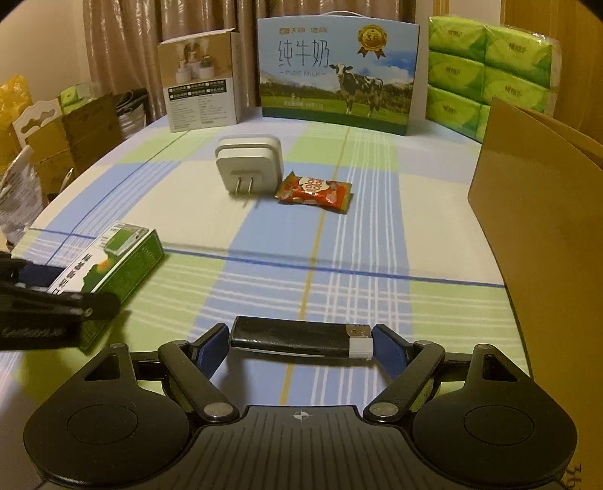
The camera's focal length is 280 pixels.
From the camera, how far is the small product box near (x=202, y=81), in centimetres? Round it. 39
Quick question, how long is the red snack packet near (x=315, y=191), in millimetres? 69
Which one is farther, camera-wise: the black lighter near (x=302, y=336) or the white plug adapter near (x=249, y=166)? white plug adapter
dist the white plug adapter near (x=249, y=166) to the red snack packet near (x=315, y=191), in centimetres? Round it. 7
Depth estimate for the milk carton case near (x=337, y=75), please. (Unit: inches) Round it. 15
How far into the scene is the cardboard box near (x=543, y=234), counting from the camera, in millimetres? 140
